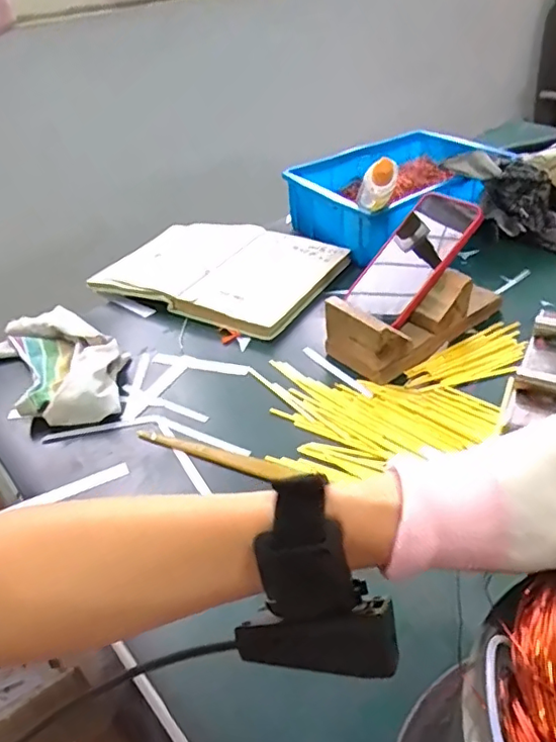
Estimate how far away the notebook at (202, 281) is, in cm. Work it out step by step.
Edge pixels: (88, 283), (348, 251)
Real size ≈ 34.7 cm
Size in the image = √((348 - 88)² + (283 - 251)²) = 262 px
Focal length ≈ 580 px
Distance = focal length × real size / size in the image = 580 × 34.7 / 262 = 76.8 cm
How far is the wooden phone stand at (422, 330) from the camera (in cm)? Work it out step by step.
Edge pixels: (324, 348), (500, 304)
Real size ≈ 19.5 cm
Size in the image = √((500 - 324)² + (348 - 304)²) = 181 px
Distance = focal length × real size / size in the image = 580 × 19.5 / 181 = 62.5 cm
